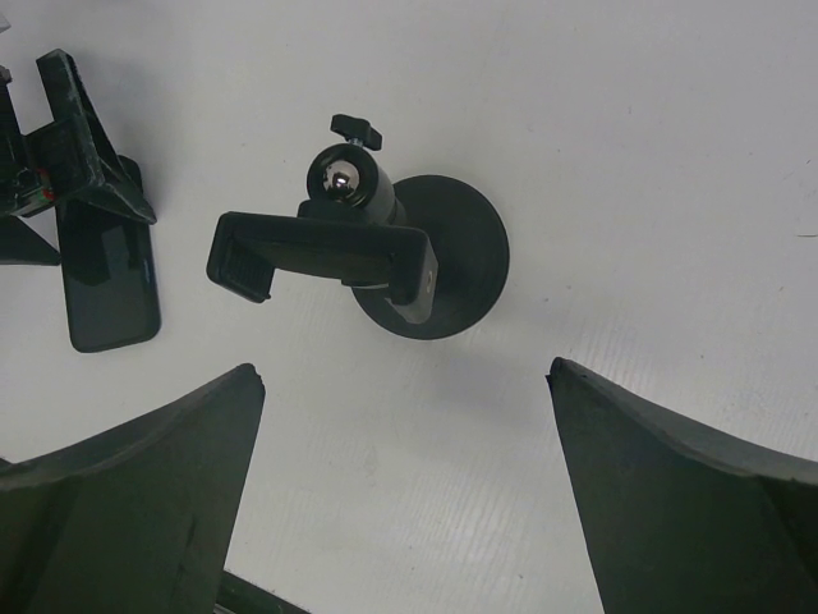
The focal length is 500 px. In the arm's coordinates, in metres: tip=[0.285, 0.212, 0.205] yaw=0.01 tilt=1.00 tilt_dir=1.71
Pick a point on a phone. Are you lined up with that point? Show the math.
Phone: pixel (109, 280)
Where the gripper would land, going straight down: (467, 368)
Error right in the image ≈ -0.277 m
Error up in the image ≈ 0.068 m
Image right, in the arm's axes = (cos(yaw), sin(yaw)) = (cos(0.01), sin(0.01)) = (1.000, 0.010)
Image up, in the arm's axes = (-sin(yaw), cos(yaw)) = (-0.010, 1.000)
Move = error right × image right + error up × image up = -0.277 × (1.000, 0.010) + 0.068 × (-0.010, 1.000) = (-0.278, 0.065) m
Target = tip + move = (0.285, 0.212) + (-0.278, 0.065) = (0.007, 0.277) m
Length of the move = √((-0.278)² + 0.065²) = 0.285 m
Lined up (within 0.02 m)? 0.285 ≥ 0.02, so no
